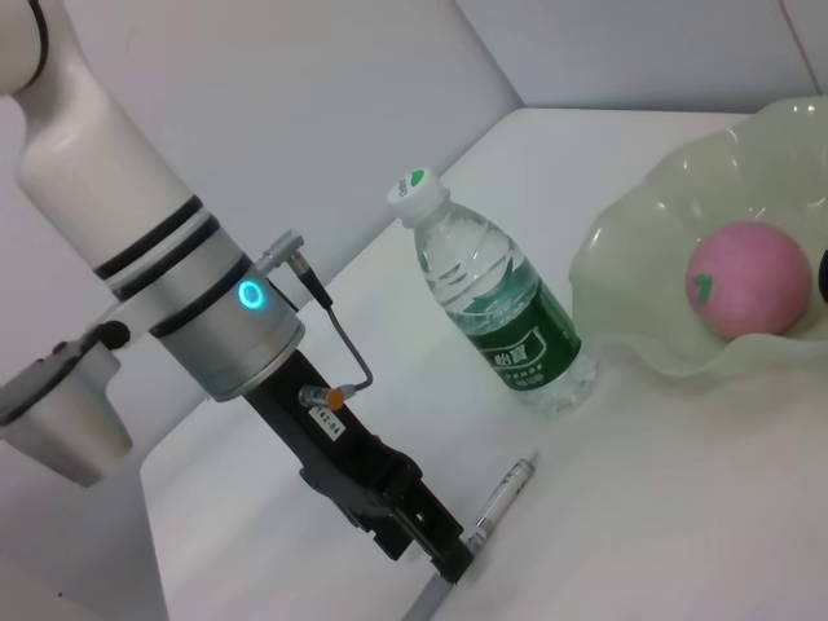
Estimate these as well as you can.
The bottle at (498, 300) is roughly 5.9 centimetres across.
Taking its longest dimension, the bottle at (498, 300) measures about 17.9 centimetres.
